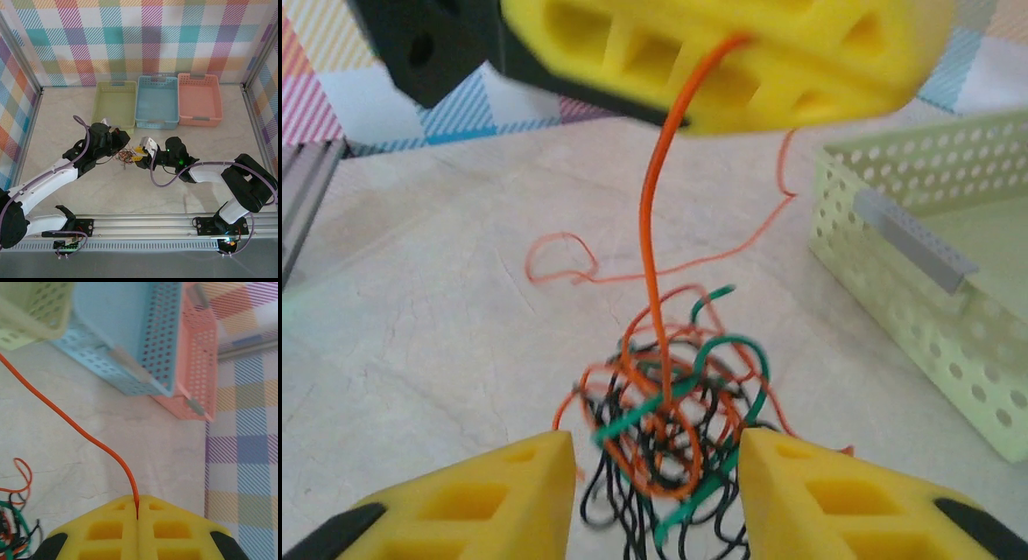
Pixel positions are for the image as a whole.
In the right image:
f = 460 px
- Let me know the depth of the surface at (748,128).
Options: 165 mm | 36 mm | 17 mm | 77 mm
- 77 mm
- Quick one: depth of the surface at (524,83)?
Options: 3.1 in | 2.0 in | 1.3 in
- 3.1 in
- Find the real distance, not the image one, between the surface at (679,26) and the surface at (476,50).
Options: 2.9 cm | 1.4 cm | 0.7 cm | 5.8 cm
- 5.8 cm
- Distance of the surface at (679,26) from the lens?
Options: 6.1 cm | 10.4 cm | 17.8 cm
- 6.1 cm
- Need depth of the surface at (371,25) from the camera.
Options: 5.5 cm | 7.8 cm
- 7.8 cm
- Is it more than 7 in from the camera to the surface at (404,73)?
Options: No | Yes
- No
